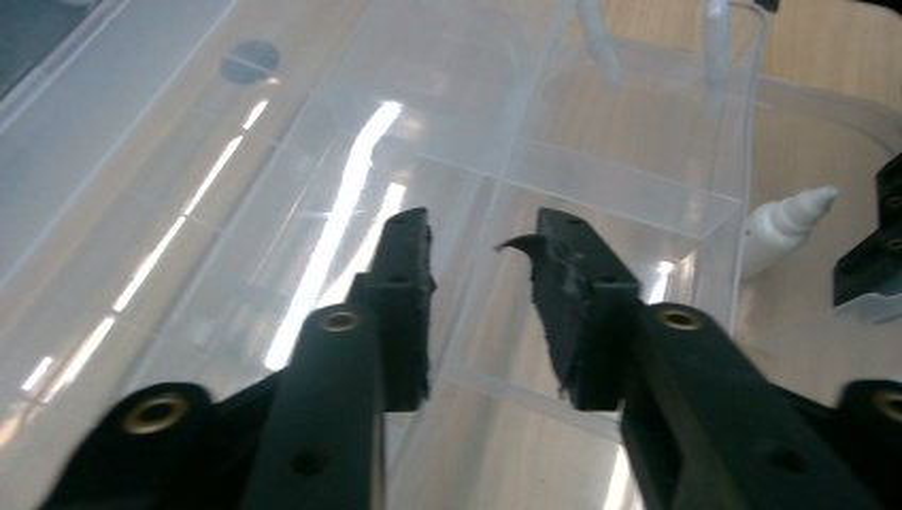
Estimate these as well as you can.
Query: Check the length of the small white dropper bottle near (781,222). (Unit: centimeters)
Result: about 6.4 centimeters
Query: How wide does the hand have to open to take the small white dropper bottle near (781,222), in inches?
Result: about 1.1 inches
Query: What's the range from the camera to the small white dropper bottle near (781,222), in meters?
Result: about 0.245 meters
